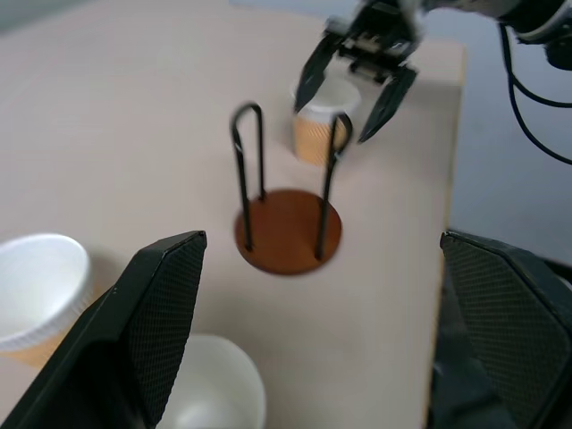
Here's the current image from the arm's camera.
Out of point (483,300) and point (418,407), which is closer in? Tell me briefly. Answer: Point (483,300) is in front.
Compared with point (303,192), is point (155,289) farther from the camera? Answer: no
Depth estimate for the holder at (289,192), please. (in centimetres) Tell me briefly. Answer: I'd estimate 36.9 cm.
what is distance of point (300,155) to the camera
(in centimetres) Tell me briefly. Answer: Around 40.6 cm.
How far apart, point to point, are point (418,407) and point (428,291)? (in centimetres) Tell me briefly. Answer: Roughly 9.6 cm.
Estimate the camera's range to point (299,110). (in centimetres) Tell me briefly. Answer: 33.4 cm, roughly.
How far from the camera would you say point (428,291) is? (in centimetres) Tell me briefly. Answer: 30.7 cm or so.
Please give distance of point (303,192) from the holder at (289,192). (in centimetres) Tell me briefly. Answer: Around 1.5 cm, point to point.
